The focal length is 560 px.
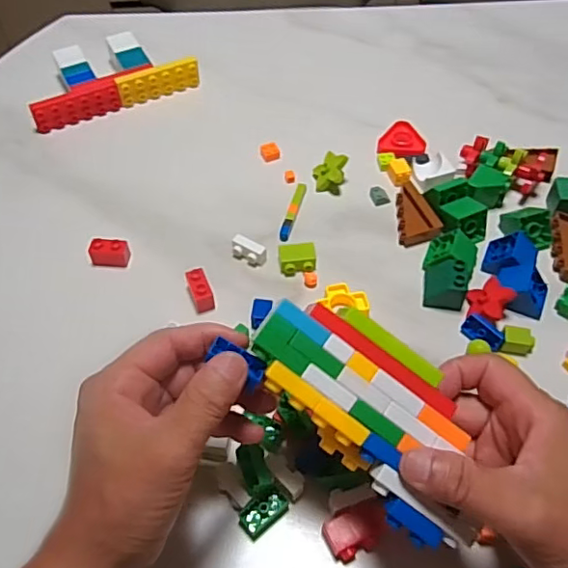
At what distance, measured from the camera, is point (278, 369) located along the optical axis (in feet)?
0.970

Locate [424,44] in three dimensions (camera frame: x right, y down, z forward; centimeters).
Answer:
(17.3, -29.4, 69.7)

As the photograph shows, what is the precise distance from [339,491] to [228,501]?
74mm

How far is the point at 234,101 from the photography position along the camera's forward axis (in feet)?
2.134

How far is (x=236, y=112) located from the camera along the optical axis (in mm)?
642

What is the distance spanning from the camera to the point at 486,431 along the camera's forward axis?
32.8 cm

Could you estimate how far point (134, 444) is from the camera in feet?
0.849

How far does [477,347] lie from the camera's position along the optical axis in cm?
43.9

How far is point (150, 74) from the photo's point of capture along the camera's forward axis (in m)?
0.627

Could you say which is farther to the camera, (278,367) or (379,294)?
(379,294)

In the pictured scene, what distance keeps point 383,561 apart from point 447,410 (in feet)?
0.395

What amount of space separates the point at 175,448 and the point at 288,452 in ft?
0.467

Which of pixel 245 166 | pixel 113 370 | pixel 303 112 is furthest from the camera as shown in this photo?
pixel 303 112

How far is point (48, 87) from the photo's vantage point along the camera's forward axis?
0.691 metres

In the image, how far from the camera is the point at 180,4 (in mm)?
1104

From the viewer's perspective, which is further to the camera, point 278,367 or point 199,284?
point 199,284

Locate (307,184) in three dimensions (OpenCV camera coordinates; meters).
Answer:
(0.023, -0.099, 0.561)

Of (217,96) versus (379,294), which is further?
(217,96)

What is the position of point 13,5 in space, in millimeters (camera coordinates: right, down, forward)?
(-910, -935, 1871)

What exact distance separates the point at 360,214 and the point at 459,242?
10.3 cm

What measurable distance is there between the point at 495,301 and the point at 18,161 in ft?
1.591

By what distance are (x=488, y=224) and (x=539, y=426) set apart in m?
0.266

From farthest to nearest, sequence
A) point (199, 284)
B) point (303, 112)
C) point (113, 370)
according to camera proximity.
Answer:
point (303, 112)
point (199, 284)
point (113, 370)
